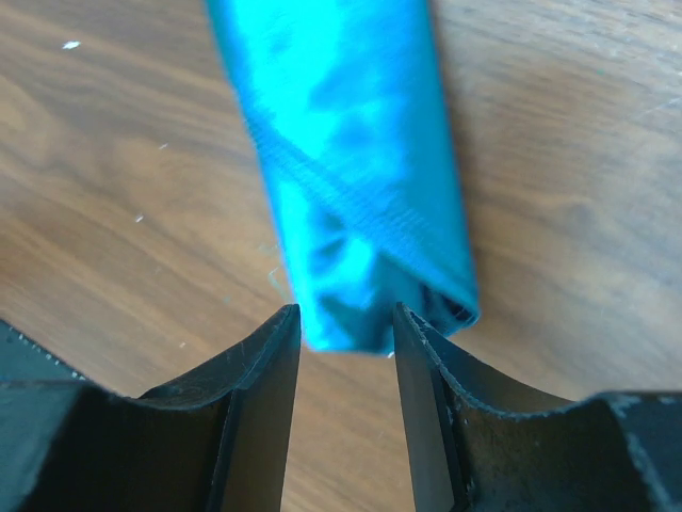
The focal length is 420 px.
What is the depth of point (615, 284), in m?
0.147
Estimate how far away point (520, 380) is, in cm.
17.4
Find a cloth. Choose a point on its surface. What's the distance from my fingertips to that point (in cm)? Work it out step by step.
Where the fingertips would meet: at (345, 313), depth: about 14.9 cm
Cloth: at (335, 79), depth: about 13.2 cm
Ahead = object depth - fingertip depth = 13.2 - 14.9 = -1.7 cm
Right of the fingertips: about -0.3 cm
Down from the fingertips: about -7.6 cm
Total distance = sqrt(ahead^2 + right^2 + down^2) = sqrt((-1.7)^2 + (-0.3)^2 + (-7.6)^2) = 7.8 cm
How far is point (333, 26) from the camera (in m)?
0.128
